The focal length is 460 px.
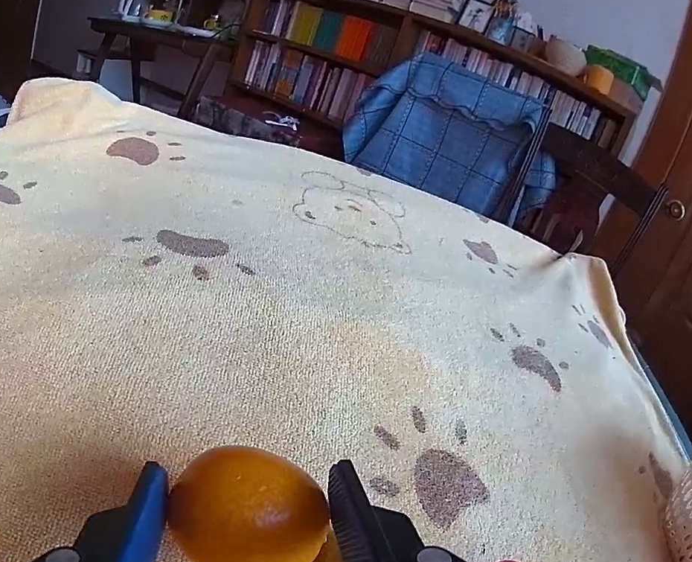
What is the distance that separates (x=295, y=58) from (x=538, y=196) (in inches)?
46.73

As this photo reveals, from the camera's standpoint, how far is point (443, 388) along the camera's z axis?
0.239 m

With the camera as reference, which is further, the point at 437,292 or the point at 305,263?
the point at 437,292

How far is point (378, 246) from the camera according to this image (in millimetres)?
348

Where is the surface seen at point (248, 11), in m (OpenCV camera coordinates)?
(-0.365, -1.243, 1.798)

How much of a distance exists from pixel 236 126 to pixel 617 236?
1.374 metres

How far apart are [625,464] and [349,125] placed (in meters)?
1.325

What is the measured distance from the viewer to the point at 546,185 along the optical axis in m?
1.182

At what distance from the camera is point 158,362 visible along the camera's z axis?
6.78 inches

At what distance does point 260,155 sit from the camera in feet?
1.301

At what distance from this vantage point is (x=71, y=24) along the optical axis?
3215 mm

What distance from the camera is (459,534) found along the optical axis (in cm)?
17.0

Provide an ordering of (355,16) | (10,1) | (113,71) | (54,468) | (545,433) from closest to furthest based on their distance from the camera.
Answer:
(54,468) → (545,433) → (355,16) → (113,71) → (10,1)

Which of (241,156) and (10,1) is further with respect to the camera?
(10,1)

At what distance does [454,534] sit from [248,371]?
11.4cm

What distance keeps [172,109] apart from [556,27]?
190.4cm

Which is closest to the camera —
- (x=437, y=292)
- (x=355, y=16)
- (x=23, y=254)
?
(x=23, y=254)

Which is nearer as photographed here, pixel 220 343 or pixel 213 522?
pixel 213 522

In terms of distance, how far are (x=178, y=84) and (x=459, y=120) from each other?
6.466 ft

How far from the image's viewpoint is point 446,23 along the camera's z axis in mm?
1367

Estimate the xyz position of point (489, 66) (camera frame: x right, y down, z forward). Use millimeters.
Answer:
(508, -725, 1378)

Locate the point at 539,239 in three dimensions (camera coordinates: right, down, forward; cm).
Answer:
(55.3, -13.2, 122.0)

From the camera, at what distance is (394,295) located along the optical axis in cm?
29.1
